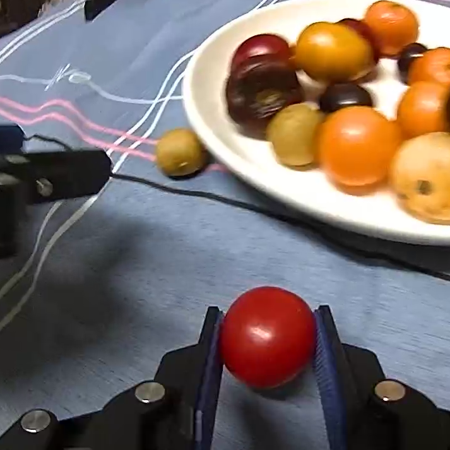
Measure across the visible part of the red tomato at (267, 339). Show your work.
Physical size ≈ 3.0 cm
Endpoints: (267, 286), (267, 389)
Size in the image = 389 - 286 = 103 px
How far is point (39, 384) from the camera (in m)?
0.129
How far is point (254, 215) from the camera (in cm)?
17.6
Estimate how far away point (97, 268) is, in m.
0.167
